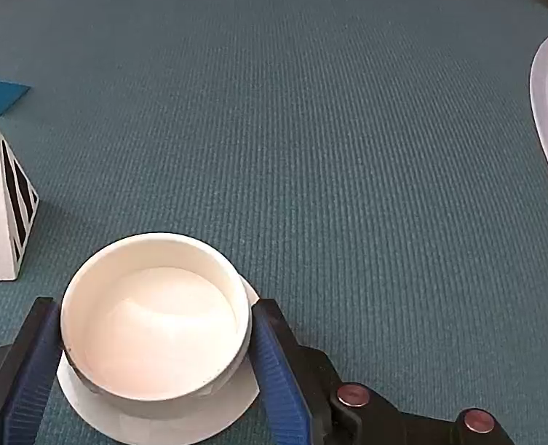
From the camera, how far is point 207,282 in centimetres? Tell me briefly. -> 11.9 centimeters or so.
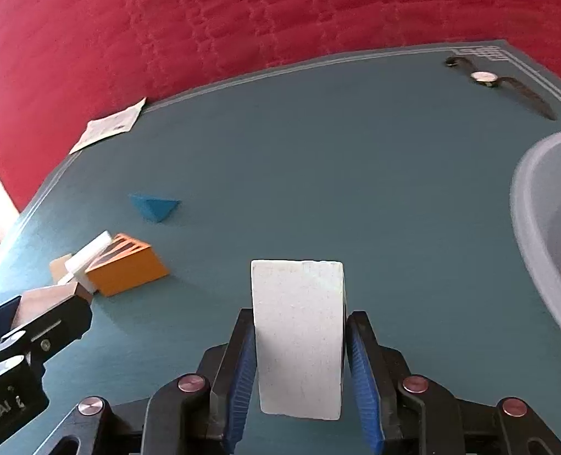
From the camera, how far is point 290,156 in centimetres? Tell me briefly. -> 28.6 centimeters or so.
